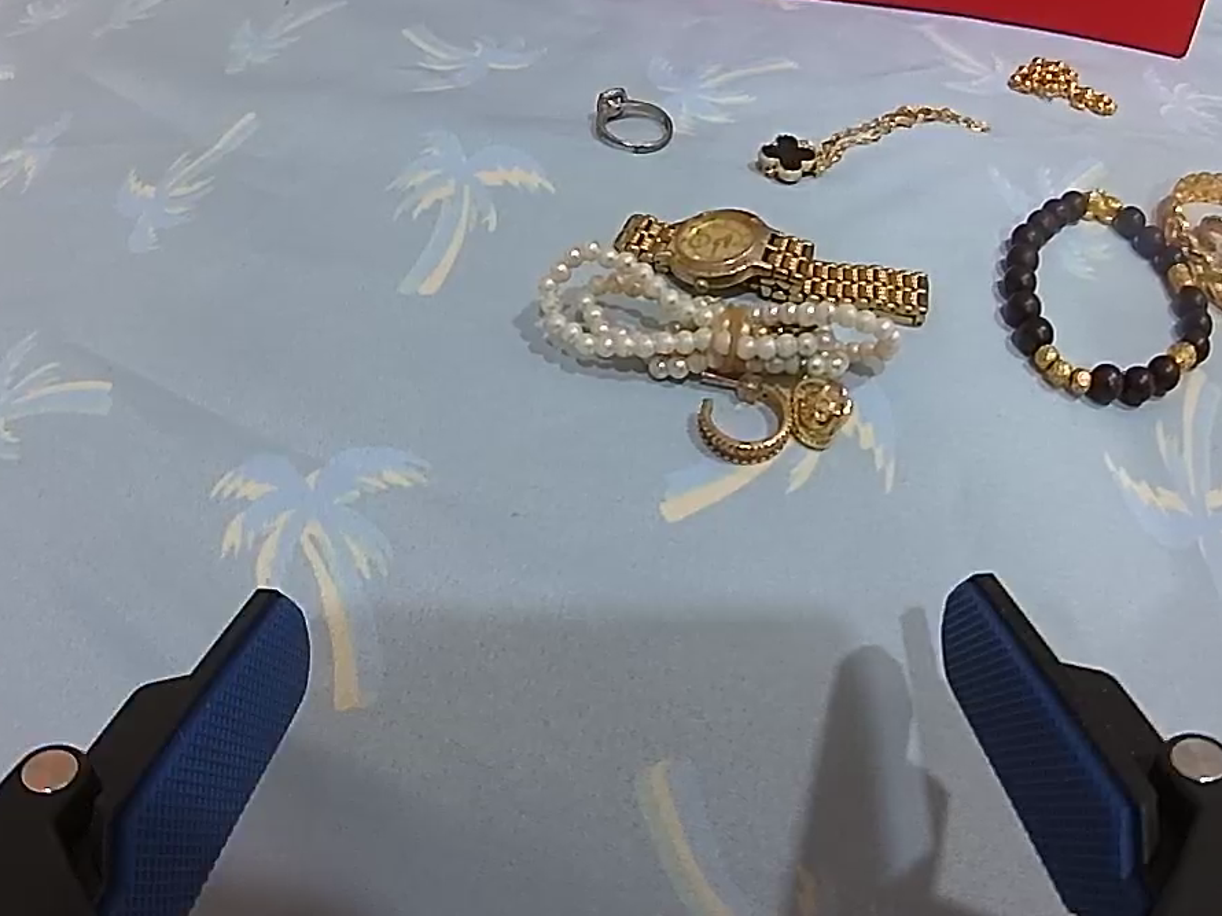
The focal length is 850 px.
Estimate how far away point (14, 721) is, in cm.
11.3
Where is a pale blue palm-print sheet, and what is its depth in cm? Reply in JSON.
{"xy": [629, 898], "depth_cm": 10.2}
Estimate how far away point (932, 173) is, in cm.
21.0
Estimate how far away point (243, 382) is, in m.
0.17
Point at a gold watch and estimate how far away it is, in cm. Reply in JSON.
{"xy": [728, 247], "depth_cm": 17.9}
